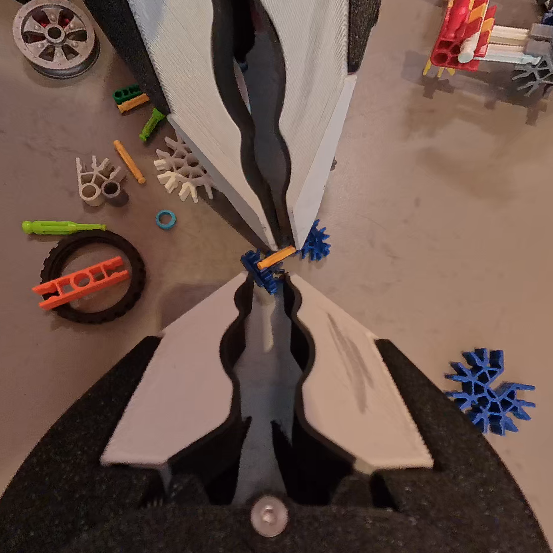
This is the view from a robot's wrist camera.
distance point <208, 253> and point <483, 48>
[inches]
6.3 inches
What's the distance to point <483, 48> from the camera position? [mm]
162 millimeters
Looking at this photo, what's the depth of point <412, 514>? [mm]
51 millimeters
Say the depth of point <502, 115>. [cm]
18.7 centimeters
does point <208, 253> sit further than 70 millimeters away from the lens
Yes
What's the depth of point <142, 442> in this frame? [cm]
6.3 centimeters
